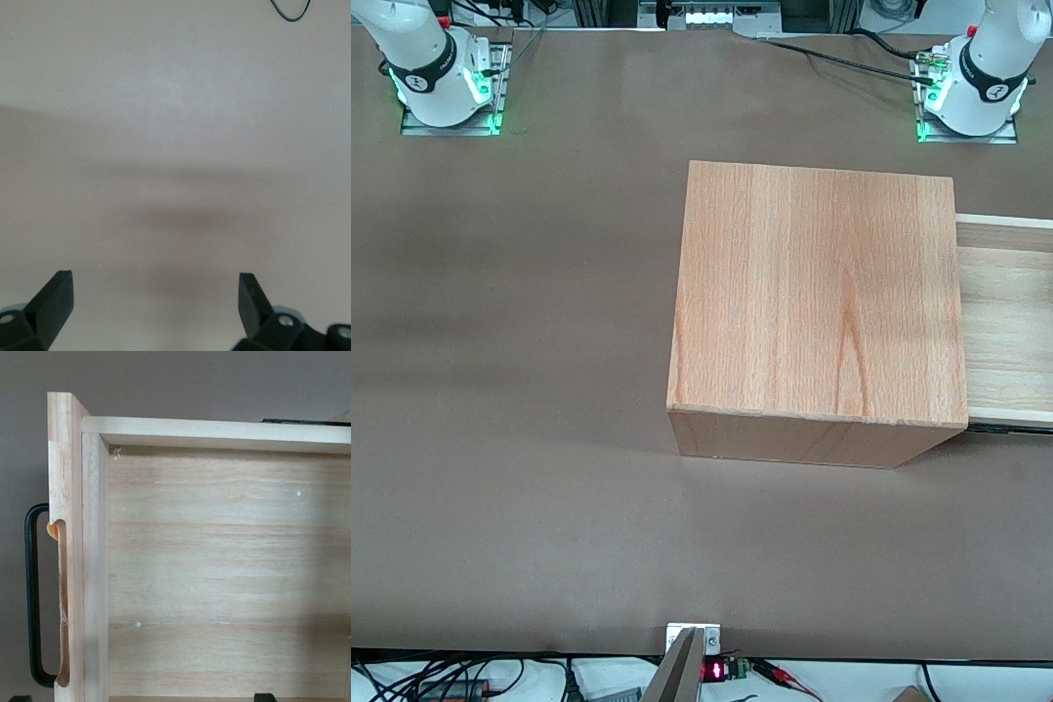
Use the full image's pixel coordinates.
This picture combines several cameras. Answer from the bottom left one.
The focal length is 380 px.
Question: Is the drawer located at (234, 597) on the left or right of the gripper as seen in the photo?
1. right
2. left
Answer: 1

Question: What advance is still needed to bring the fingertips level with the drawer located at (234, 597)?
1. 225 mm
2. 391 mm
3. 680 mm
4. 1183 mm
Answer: 1

